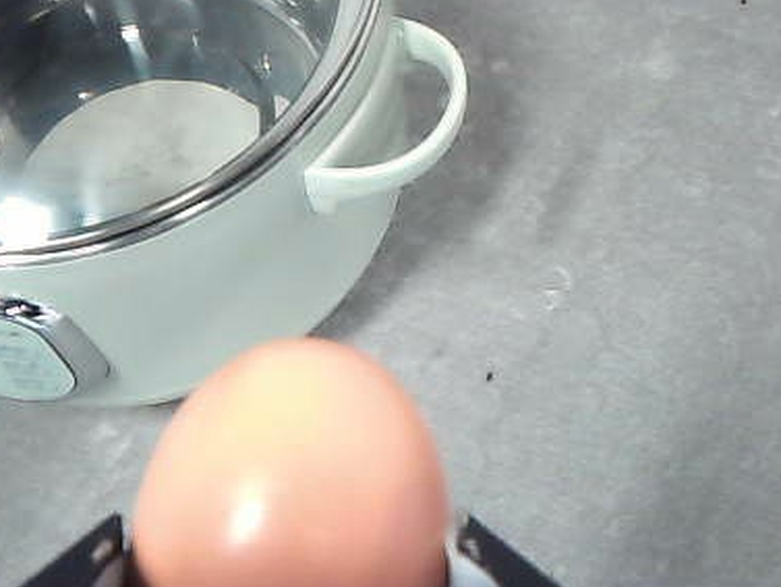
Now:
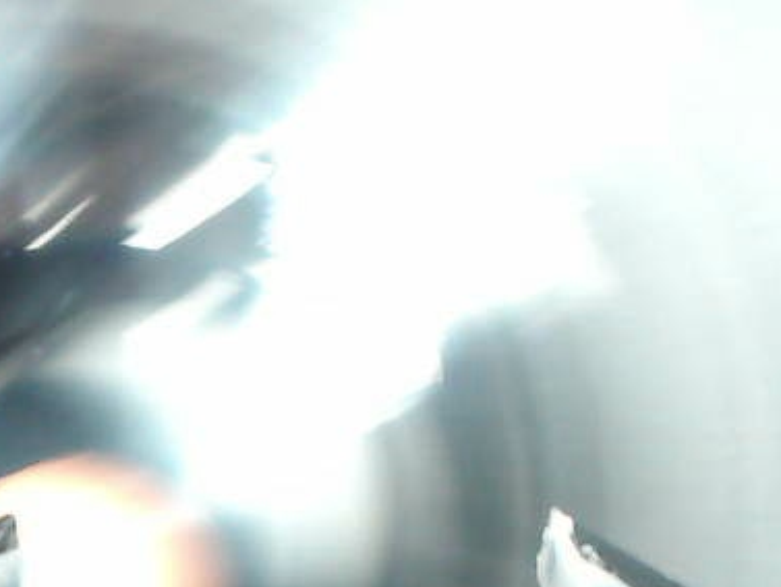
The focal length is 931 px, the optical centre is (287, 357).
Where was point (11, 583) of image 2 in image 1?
on the gripper
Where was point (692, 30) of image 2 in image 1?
out of view
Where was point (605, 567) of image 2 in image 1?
on the gripper
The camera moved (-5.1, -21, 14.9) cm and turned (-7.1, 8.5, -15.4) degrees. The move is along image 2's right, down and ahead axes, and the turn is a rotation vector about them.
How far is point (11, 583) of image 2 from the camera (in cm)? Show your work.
In image 1: it moves with the camera, so can't triangulate
Estimated depth: about 10.5 cm
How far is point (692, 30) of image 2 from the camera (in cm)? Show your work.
In image 1: out of view, so can't triangulate
Estimated depth: about 36.0 cm
